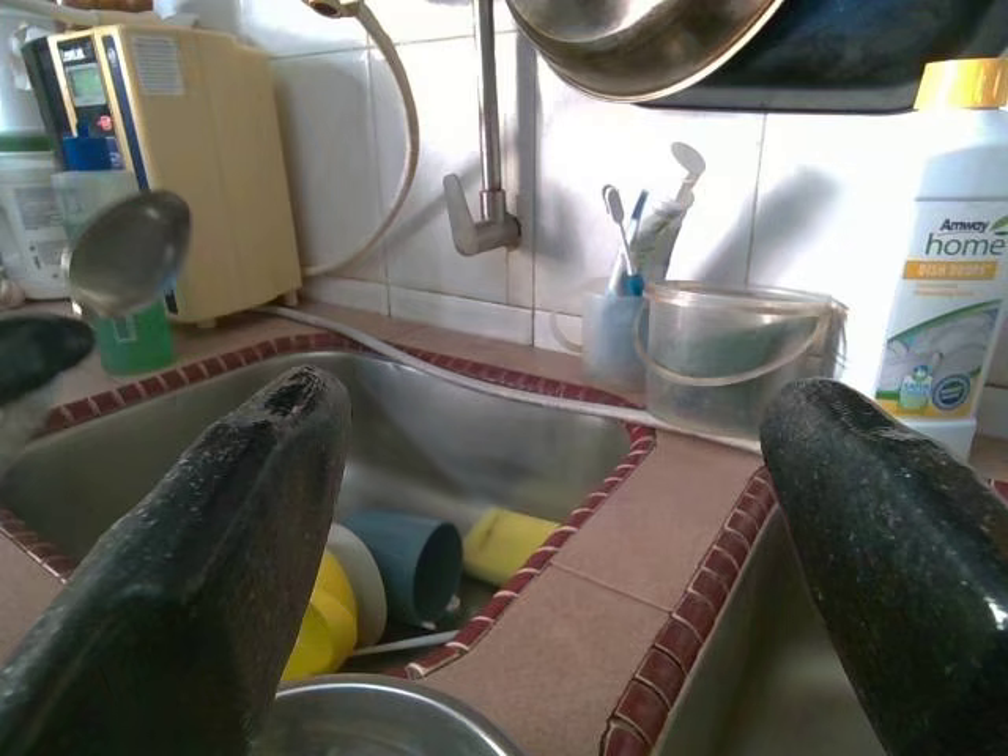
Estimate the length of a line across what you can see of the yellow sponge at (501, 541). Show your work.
Physical size ≈ 6.7 cm
Edges: (471, 576), (525, 515)
Apparent size = √((525 - 471)² + (576 - 515)²) = 81 px
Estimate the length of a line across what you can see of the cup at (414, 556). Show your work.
Physical size ≈ 8.6 cm
Edges: (391, 512), (444, 611)
Apparent size = √((444 - 391)² + (611 - 512)²) = 112 px
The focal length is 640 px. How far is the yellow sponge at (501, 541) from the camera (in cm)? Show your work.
Distance from the camera = focal length × physical size / apparent size = 640 × 6.7 / 81 = 52.9 cm
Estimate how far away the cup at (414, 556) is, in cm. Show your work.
Distance from the camera = focal length × physical size / apparent size = 640 × 8.6 / 112 = 49.1 cm
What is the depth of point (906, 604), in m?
0.065
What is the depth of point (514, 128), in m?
0.547
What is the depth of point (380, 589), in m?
0.433
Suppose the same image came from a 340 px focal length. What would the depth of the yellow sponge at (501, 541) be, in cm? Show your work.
Distance from the camera = focal length × physical size / apparent size = 340 × 6.7 / 81 = 28.1 cm
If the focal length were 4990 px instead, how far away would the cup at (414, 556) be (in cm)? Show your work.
Distance from the camera = focal length × physical size / apparent size = 4990 × 8.6 / 112 = 383.2 cm
